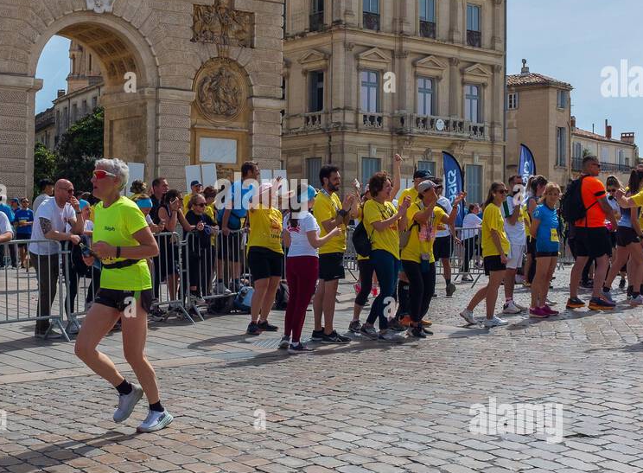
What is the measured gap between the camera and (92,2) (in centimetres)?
2687

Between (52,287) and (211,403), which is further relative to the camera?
(52,287)

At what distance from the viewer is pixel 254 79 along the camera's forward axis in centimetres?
3029

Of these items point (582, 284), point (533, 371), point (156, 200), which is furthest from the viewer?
point (582, 284)

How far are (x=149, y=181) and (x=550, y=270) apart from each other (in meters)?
16.5

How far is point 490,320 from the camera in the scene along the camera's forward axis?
13.5 metres

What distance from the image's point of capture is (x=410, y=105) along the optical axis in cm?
4968

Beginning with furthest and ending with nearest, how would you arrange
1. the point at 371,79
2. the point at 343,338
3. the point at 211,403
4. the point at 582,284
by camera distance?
the point at 371,79
the point at 582,284
the point at 343,338
the point at 211,403

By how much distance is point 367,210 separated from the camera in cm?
1165

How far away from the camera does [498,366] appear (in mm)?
9922

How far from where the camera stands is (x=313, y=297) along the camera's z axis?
12172 mm

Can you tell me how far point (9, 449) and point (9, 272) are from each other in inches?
276

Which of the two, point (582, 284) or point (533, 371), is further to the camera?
point (582, 284)

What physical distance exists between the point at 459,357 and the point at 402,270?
6.99ft

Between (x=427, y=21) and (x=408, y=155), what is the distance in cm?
684

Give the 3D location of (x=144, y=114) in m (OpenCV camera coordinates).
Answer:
(-4.97, -3.43, 28.58)

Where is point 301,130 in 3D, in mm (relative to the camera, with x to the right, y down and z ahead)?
(-977, -5077, 48995)

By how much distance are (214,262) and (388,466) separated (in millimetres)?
9098

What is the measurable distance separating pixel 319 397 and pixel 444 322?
5.94 metres

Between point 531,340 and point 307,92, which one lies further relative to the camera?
point 307,92

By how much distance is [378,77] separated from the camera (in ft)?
161

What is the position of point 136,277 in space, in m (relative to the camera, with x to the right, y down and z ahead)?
(-1.28, 0.28, 7.03)

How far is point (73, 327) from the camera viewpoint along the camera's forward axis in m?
12.4
